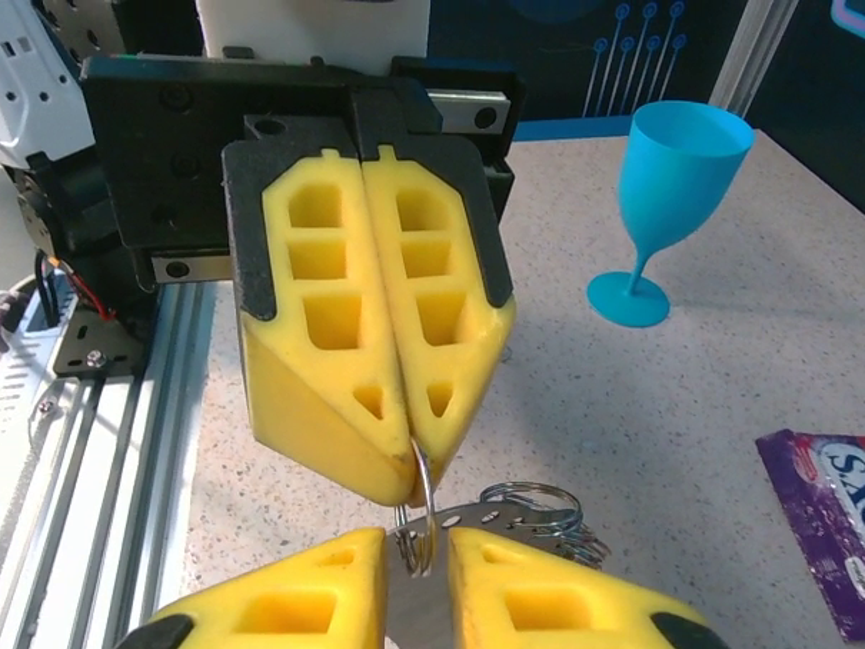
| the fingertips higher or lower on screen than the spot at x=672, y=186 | Lower. |
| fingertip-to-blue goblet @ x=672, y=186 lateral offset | Right: 18.1 centimeters. |
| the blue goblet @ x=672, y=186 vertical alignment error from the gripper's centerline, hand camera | Up: 0.2 centimeters. |
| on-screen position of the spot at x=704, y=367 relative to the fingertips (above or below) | Above. |
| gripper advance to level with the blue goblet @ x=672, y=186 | 33.3 centimeters. |
